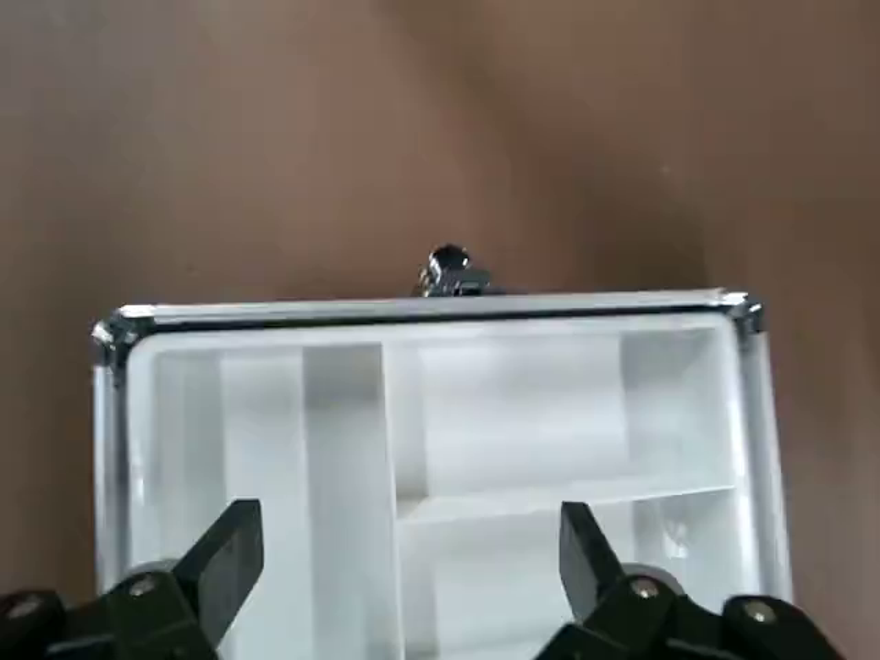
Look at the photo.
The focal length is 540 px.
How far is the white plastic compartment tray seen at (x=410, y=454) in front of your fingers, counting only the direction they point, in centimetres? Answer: 8 cm
